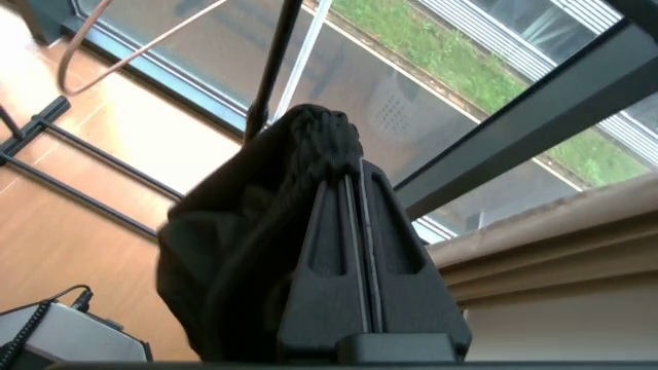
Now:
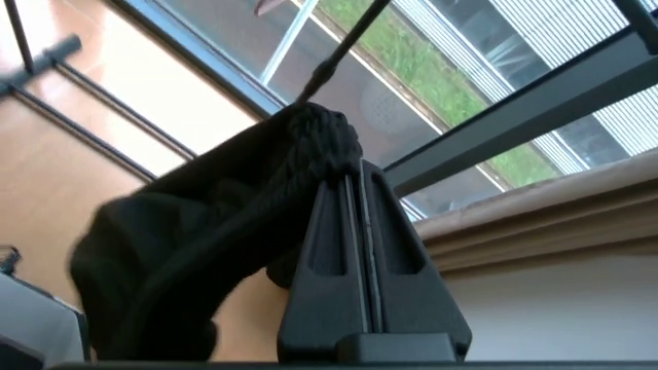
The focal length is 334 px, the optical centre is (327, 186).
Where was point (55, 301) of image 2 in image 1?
[123, 333]
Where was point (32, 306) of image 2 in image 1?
[100, 340]
